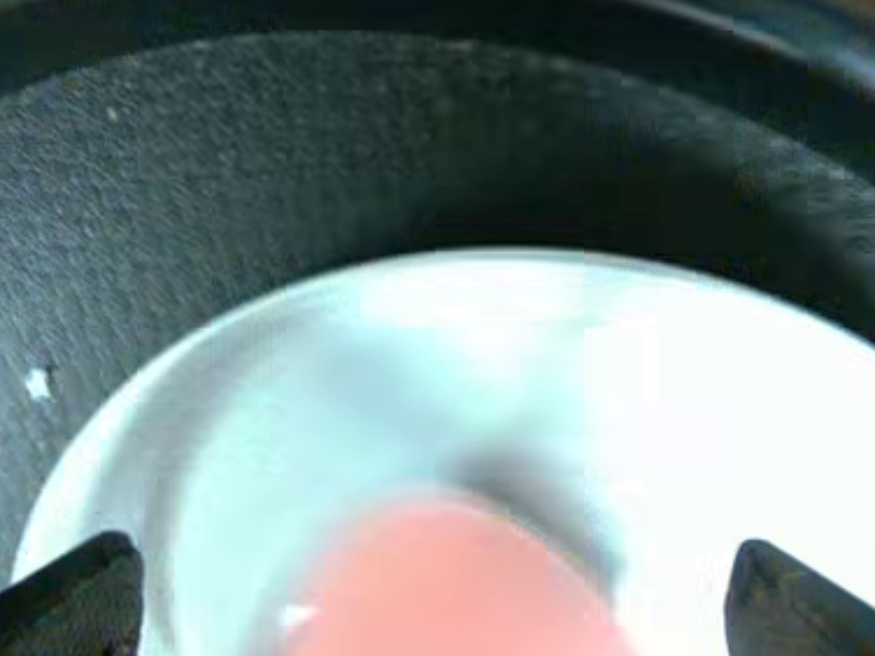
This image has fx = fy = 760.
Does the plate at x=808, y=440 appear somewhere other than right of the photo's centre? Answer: No.
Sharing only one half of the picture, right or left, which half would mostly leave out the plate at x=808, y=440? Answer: Left.
